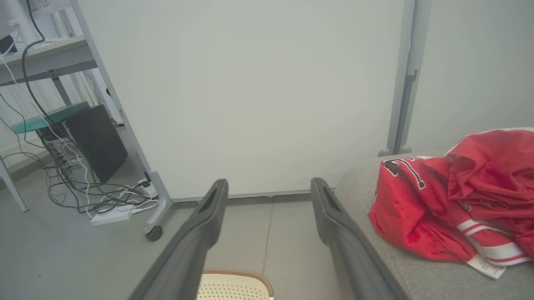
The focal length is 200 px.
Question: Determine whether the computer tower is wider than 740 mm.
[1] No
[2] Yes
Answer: 1

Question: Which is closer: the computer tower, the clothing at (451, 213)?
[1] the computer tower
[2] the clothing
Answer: 2

